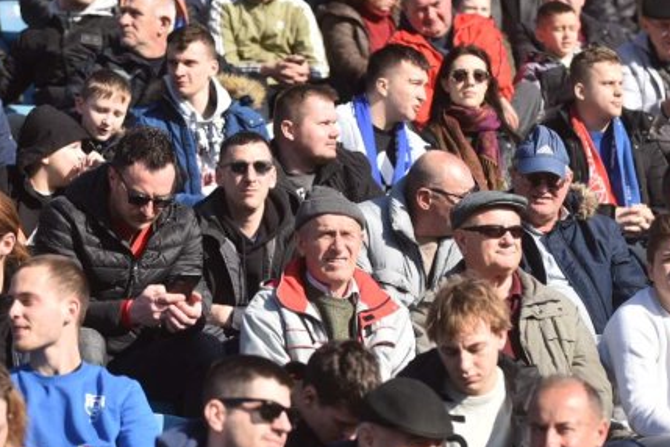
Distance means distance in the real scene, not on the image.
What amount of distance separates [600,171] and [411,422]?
25.1ft

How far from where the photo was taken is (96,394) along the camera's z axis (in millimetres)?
13594

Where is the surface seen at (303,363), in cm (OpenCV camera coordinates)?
(-11, 48, 1473)

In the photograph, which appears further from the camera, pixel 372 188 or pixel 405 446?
pixel 372 188

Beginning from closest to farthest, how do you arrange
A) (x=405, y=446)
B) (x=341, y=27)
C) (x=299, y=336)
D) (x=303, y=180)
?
(x=405, y=446), (x=299, y=336), (x=303, y=180), (x=341, y=27)

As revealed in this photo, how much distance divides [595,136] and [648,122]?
1211 millimetres

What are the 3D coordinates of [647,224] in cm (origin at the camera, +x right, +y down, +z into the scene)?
(134, 0, 1860)

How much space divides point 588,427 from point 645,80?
9438mm

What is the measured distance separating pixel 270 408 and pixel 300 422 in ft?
5.48

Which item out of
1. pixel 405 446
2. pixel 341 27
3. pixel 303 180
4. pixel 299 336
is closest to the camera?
pixel 405 446

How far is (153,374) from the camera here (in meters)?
15.6

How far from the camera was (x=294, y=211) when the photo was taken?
17.1 meters

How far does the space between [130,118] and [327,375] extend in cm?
532

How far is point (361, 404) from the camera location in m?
13.1

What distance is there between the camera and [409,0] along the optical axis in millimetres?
21590

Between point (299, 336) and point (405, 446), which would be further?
point (299, 336)

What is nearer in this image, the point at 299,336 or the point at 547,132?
the point at 299,336

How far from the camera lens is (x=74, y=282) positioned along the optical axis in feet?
45.7

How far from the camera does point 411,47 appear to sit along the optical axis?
64.2 feet

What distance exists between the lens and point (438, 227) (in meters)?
16.6

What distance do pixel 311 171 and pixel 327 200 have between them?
275 cm

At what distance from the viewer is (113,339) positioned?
15.7 metres

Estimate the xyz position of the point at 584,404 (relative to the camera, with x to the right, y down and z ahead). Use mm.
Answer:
(732, 529, 12691)
